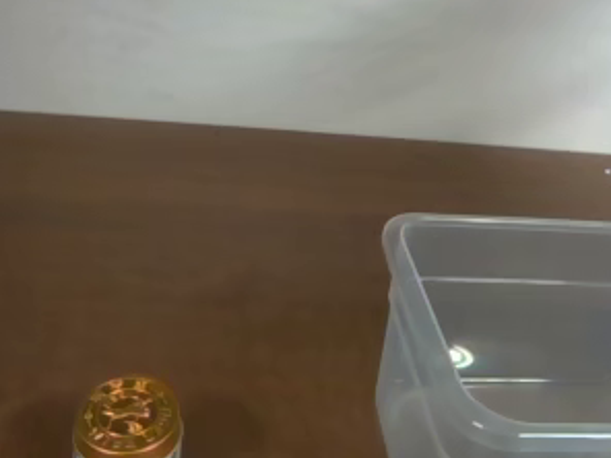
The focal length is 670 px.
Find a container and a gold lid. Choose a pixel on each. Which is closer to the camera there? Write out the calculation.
Container: at (597, 318), depth ≈ 34.8 cm
Gold lid: at (129, 419), depth ≈ 24.5 cm
Depths: 24.5 < 34.8
Answer: gold lid
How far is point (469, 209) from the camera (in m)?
0.541
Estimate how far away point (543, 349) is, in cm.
35.4
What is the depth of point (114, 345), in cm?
35.5
